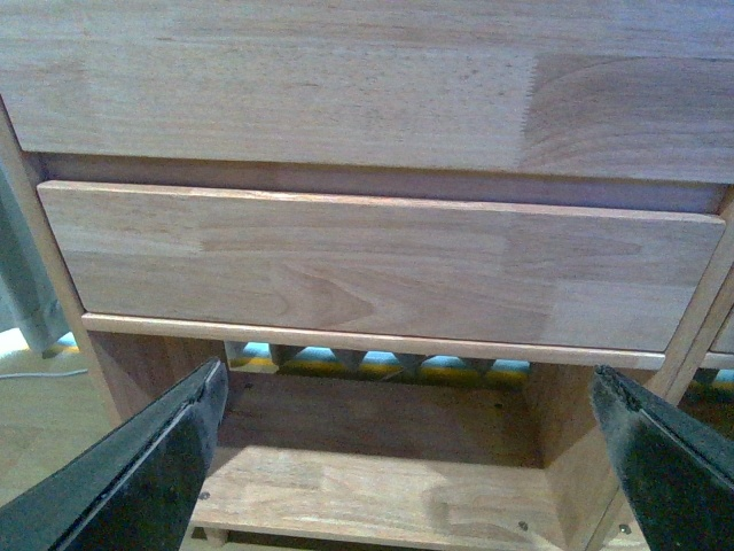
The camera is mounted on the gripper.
Operator: How far away does the spot at x=556, y=169 sit from the point where this was shot?
Robot: 319 mm
Operator: Is the spot at x=254, y=375 set back farther from the camera than the spot at x=680, y=225?
Robot: yes
Operator: Looking at this photo, what's the depth of the spot at x=357, y=80?
Robot: 296 mm
